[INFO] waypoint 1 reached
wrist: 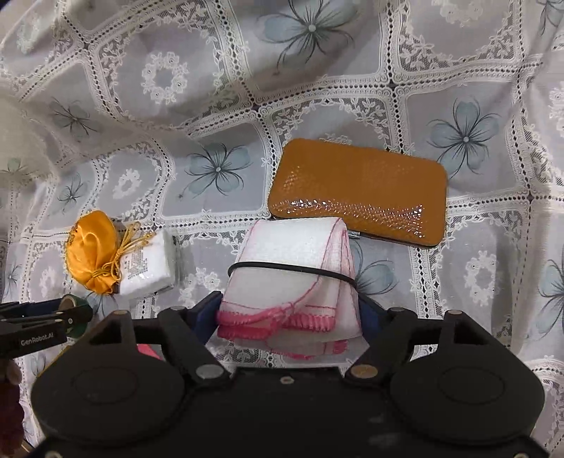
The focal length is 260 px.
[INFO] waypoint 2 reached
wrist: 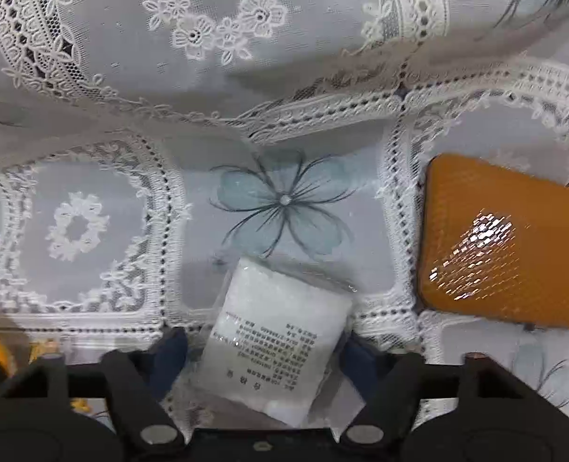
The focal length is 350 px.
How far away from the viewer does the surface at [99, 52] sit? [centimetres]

Looks like 9.1 centimetres.

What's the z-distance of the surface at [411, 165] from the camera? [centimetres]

The camera is 17.4 centimetres from the surface at [411, 165].

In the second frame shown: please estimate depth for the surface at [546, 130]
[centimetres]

That's 13.3 centimetres.

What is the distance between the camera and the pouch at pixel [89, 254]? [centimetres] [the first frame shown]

That's 19.7 centimetres.

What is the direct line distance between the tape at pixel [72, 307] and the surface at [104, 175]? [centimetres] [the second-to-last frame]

18.5 centimetres

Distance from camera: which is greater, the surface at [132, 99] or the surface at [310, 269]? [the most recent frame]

The surface at [310, 269] lies farther out.

